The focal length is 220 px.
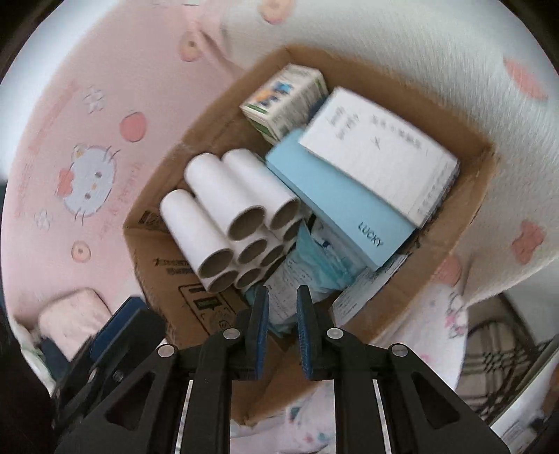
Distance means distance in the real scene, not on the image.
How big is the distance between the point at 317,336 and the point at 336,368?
16mm

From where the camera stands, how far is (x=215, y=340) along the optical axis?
0.07m

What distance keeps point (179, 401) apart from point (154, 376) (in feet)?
0.04

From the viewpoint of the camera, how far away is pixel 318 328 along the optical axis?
78 mm

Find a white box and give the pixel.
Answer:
(381, 154)

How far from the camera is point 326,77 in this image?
0.567ft

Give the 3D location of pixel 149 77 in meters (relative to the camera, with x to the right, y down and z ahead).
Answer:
(-0.220, -0.272, 0.233)

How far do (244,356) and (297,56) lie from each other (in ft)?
0.84

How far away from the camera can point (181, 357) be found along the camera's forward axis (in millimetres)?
63

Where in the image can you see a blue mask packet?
[314, 269]

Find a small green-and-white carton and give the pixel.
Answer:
(283, 101)

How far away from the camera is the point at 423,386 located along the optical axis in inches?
1.73

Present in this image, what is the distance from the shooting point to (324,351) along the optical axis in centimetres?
6.7

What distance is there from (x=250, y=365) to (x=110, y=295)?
588mm

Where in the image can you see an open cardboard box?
(154, 258)

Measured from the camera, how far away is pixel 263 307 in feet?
0.31

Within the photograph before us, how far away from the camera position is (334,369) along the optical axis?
0.06 metres

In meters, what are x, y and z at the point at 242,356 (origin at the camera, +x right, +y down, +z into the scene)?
(-0.013, 0.041, 0.065)
